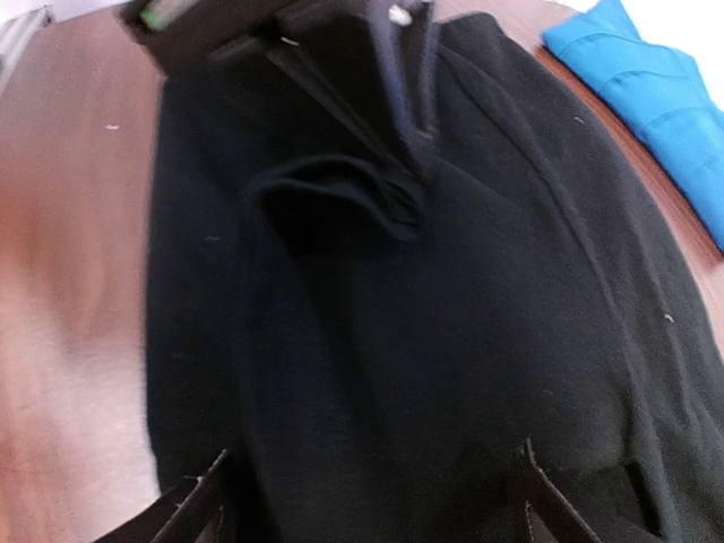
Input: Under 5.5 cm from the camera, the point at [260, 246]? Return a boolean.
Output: False
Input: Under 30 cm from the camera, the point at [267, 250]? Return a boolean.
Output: True
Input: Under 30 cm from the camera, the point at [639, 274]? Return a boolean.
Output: True
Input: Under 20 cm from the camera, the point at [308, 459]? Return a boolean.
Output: True
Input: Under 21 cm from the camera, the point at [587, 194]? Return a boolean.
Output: True
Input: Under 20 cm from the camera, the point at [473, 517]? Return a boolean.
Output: True
